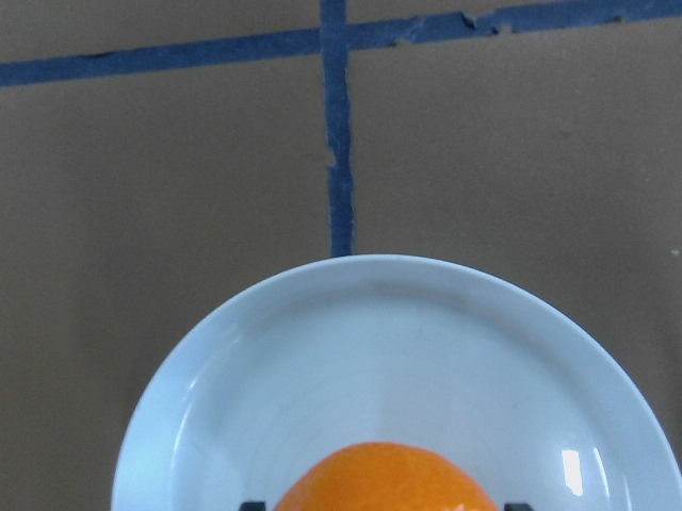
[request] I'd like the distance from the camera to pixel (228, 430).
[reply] 18.5 centimeters
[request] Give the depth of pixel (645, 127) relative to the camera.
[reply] 16.9 centimeters
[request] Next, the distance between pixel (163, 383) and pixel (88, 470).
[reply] 5.8 centimeters
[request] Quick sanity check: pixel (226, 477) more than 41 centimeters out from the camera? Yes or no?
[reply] no
